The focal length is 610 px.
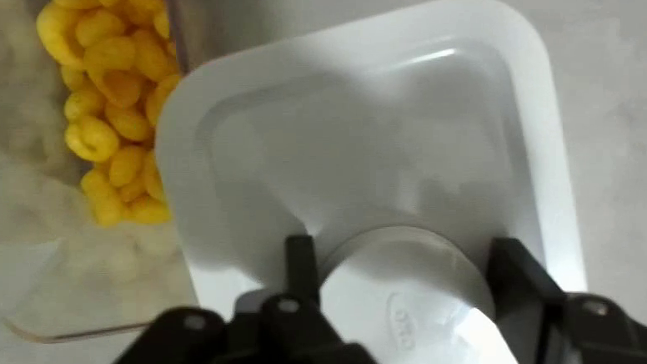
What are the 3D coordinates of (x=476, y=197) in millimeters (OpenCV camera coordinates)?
(44, 5, 177)

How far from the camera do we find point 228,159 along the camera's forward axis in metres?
0.171

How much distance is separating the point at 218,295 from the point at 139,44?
0.669ft

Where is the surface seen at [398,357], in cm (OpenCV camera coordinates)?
(2.1, 5.0, 17.2)

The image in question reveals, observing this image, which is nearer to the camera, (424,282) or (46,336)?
(424,282)

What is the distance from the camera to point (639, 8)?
14.98 inches

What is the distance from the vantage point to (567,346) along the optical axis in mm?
114

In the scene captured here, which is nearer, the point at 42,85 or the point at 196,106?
the point at 196,106

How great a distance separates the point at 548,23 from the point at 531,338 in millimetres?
287

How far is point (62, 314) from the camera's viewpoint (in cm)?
41.7

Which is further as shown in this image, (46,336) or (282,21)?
(46,336)

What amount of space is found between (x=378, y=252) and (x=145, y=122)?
22.9 cm

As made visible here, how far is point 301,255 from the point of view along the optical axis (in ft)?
0.495

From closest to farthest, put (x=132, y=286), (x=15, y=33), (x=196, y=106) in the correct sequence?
(x=196, y=106)
(x=15, y=33)
(x=132, y=286)

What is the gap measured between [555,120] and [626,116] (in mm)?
260

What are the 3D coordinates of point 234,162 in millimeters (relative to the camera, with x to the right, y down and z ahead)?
(-25, -5, 172)

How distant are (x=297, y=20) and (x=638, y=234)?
26.9 cm

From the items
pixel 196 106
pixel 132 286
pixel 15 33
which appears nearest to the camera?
pixel 196 106

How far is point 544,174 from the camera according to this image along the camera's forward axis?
17.5cm

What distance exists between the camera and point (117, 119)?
35.4 centimetres

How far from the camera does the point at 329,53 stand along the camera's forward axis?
0.166m

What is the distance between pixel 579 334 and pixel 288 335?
5.4 cm

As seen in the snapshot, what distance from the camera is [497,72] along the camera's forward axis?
0.172 m
